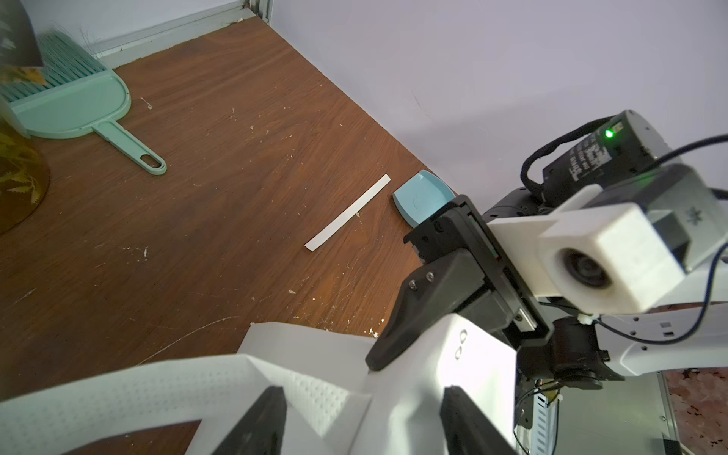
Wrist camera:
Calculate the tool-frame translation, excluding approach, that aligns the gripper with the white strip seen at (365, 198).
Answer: right by 0.1in and down by 1.7in
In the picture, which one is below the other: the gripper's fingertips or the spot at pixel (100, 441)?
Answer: the spot at pixel (100, 441)
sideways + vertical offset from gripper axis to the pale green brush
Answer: left by 12.8in and up by 3.8in
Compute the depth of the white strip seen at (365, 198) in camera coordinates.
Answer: about 17.5in
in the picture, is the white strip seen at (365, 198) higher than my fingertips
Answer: yes
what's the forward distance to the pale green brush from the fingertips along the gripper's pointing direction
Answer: about 10.7in
